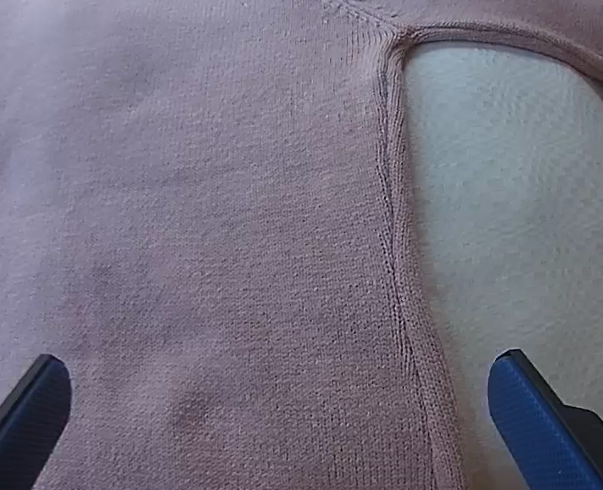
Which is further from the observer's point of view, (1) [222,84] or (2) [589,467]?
(1) [222,84]

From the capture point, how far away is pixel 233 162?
0.872ft

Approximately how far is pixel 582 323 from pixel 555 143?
10.1cm

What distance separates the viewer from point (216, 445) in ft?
0.724

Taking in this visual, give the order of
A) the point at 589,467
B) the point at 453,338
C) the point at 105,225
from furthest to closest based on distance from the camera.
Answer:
the point at 105,225 → the point at 453,338 → the point at 589,467

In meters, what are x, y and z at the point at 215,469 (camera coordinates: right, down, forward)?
(-0.038, 0.102, 0.217)

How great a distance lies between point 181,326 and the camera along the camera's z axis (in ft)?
0.788

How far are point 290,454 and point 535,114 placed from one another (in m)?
0.222

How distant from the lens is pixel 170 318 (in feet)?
0.794

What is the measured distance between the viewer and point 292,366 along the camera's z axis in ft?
0.746

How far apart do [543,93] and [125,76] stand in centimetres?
25.7

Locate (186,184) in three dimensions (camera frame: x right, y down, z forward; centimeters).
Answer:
(-6.0, -3.1, 26.5)

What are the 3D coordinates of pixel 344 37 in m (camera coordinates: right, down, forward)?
(0.027, -0.123, 0.293)

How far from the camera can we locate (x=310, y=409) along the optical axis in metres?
0.220

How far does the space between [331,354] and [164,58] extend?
206 mm

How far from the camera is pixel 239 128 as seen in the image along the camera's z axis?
27.3 cm

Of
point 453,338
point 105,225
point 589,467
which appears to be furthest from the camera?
point 105,225

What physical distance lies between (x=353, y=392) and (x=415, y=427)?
32 mm

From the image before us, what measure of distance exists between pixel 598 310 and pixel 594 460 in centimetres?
17.9

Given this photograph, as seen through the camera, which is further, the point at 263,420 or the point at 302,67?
the point at 302,67

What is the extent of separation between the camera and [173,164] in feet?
0.888

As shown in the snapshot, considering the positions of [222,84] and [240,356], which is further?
[222,84]

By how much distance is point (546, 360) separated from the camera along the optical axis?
0.718 ft
